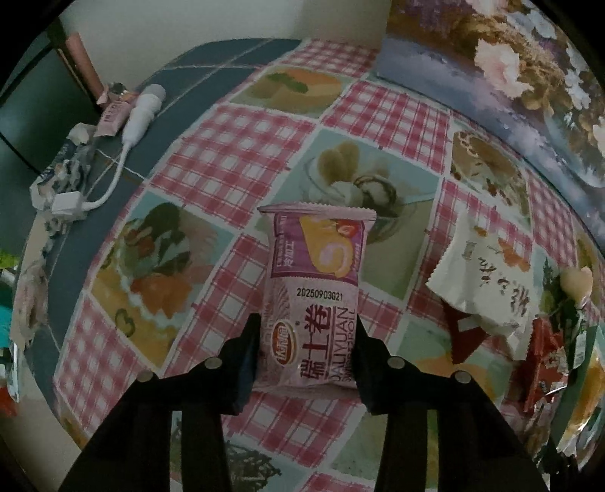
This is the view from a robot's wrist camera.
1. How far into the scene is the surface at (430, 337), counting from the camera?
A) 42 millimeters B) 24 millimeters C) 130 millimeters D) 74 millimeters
C) 130 millimeters
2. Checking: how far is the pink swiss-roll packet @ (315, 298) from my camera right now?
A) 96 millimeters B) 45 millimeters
A) 96 millimeters
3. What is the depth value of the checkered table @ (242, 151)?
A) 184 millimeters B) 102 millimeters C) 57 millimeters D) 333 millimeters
A) 184 millimeters
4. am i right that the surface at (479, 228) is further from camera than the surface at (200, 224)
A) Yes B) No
B) No
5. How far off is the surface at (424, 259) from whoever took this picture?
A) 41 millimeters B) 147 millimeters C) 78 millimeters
B) 147 millimeters
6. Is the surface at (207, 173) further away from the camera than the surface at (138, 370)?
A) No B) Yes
B) Yes
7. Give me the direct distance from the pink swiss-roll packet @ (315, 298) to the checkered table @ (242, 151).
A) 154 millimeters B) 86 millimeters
A) 154 millimeters
